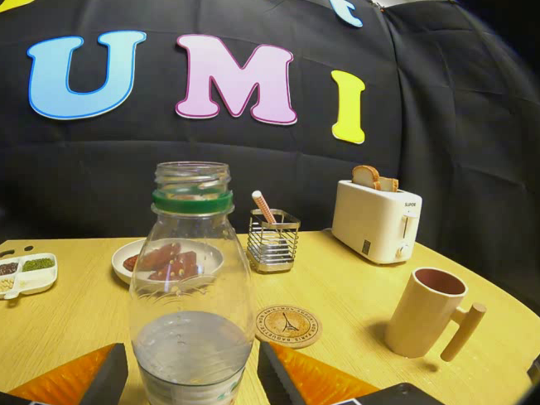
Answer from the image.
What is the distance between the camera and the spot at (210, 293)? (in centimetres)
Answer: 9.5
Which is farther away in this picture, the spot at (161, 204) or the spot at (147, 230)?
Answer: spot at (147, 230)
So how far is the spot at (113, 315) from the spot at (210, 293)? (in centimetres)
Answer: 29.6
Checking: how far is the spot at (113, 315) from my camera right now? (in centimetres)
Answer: 28.8
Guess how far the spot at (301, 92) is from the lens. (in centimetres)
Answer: 80.9
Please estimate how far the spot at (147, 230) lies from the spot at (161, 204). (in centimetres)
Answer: 62.6
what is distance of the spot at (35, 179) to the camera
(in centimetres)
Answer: 49.0
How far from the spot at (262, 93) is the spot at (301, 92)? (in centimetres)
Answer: 15.0
